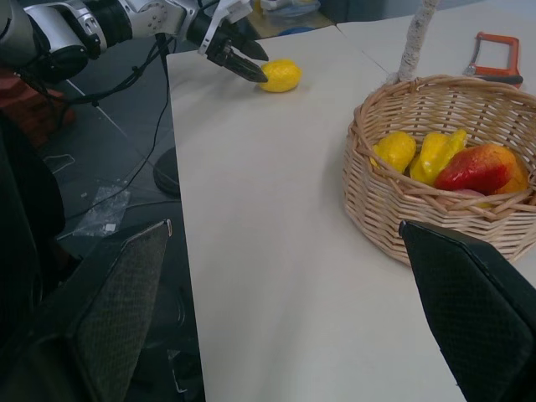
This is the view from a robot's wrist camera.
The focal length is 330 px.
breadth of the lemon at (283,74) (cm) = 5.4
